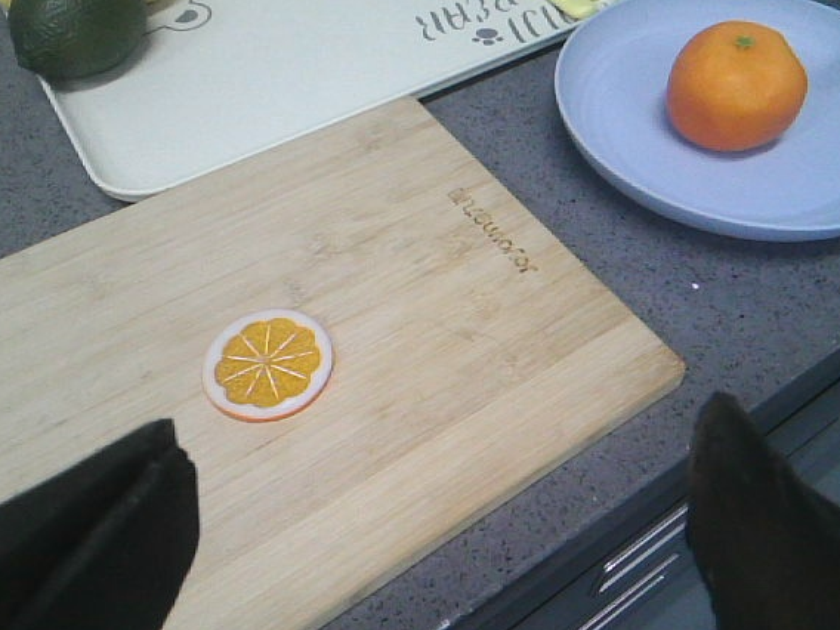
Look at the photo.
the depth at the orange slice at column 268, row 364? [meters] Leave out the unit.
0.325

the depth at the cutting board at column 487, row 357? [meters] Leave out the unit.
0.333

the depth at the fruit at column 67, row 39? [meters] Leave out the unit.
0.430

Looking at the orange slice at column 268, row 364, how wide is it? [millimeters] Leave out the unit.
56

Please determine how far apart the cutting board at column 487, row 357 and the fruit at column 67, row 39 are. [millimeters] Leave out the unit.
319

